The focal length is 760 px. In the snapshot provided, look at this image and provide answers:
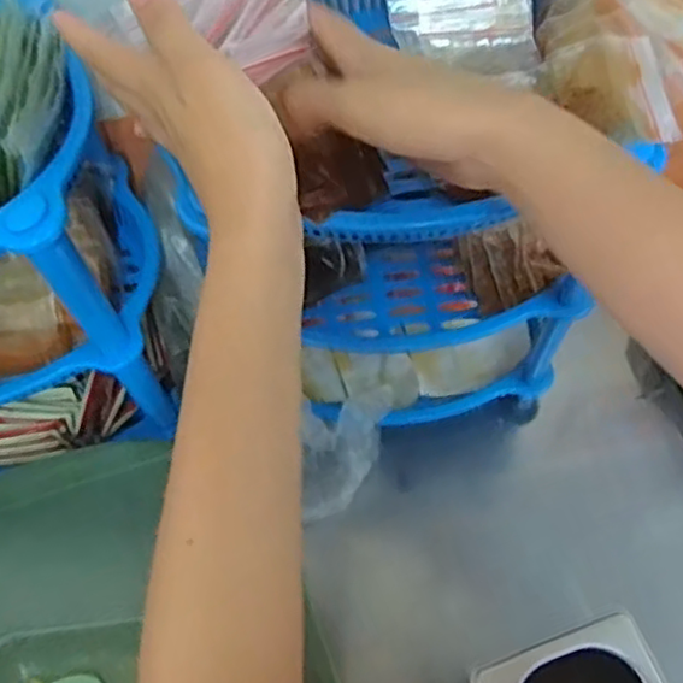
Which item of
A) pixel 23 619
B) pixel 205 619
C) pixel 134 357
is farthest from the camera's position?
pixel 23 619

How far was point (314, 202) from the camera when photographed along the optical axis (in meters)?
0.40

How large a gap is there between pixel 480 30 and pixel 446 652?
19.21 inches

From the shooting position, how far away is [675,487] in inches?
24.52

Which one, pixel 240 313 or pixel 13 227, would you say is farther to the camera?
pixel 13 227

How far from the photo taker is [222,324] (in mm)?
322

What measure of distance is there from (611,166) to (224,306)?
17.0cm

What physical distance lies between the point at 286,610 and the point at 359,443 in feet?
0.94

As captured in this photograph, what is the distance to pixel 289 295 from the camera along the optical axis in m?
0.34

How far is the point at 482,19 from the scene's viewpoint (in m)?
0.46

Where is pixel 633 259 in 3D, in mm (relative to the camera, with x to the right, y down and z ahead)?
(122, -34, 320)

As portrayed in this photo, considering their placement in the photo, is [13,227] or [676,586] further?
[676,586]

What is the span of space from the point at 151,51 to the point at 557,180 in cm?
18.0

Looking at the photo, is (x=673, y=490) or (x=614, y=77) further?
(x=673, y=490)

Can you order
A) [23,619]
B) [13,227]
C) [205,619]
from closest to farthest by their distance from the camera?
[205,619] → [13,227] → [23,619]

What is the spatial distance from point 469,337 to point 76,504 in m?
0.34

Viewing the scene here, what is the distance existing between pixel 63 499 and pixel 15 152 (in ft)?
1.04

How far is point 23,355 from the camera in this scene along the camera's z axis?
21.75 inches

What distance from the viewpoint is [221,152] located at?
1.057 feet

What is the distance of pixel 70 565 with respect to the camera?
613 millimetres

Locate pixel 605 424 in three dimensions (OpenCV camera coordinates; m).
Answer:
(0.231, 0.073, 0.658)

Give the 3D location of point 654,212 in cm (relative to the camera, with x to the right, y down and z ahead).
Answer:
(12.6, -5.1, 30.9)

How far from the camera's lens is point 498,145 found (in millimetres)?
341
